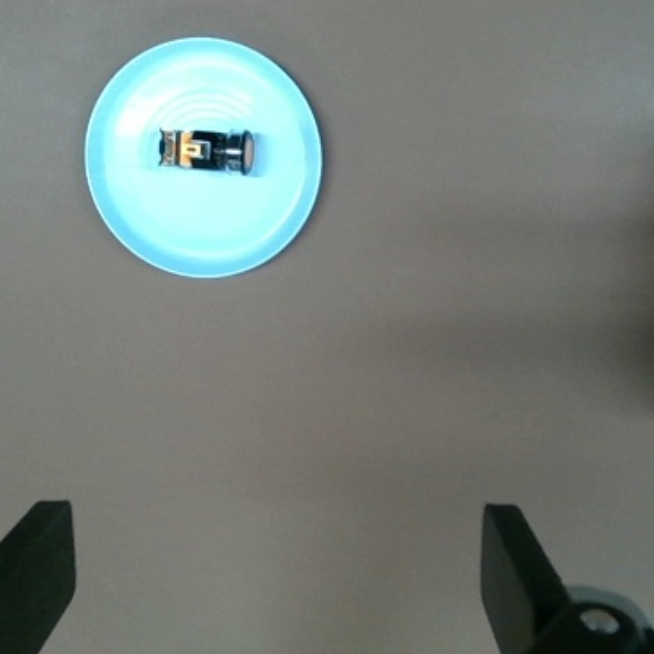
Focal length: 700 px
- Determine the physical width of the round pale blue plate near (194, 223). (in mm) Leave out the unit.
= 185
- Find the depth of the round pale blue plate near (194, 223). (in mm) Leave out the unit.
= 565
